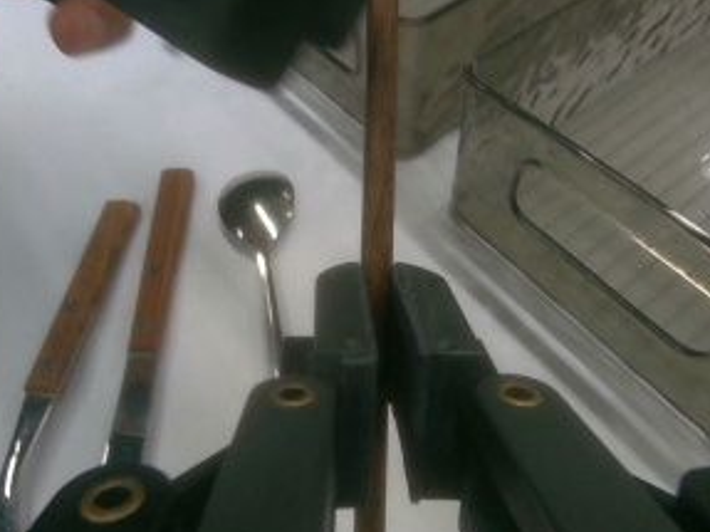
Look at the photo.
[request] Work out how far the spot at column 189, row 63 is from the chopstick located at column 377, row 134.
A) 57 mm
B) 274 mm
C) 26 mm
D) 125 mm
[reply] B
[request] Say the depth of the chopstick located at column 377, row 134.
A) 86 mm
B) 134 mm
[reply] A
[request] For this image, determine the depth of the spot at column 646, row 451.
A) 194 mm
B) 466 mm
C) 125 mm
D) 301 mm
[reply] A
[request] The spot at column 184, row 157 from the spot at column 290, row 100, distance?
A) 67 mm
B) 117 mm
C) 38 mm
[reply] A
